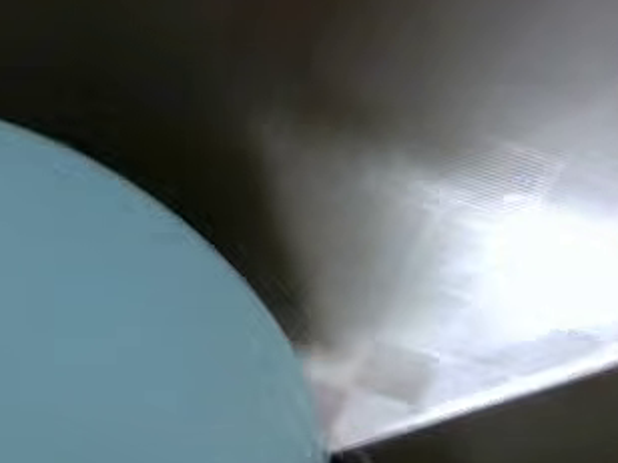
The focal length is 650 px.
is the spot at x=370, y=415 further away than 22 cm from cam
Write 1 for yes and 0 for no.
0
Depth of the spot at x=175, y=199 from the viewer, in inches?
3.8 in.
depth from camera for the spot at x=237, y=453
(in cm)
6.4 cm.
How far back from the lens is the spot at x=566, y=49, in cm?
8.4 cm.
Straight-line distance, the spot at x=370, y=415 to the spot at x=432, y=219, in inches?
1.6 in.
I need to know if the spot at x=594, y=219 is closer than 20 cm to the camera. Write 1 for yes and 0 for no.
1
